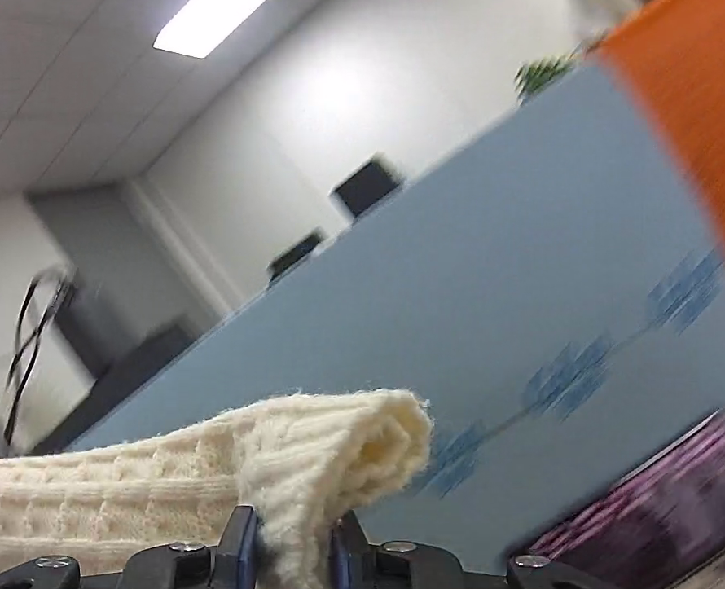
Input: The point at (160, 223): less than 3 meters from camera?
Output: No
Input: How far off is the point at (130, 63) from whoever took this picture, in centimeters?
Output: Depth: 303.5 centimeters.
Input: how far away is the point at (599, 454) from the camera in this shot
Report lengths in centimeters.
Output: Maybe 33.3 centimeters.
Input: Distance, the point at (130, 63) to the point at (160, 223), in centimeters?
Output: 153.0 centimeters
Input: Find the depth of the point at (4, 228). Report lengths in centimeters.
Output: Somewhere near 308.3 centimeters.
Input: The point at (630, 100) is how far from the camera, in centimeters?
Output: About 31.5 centimeters.
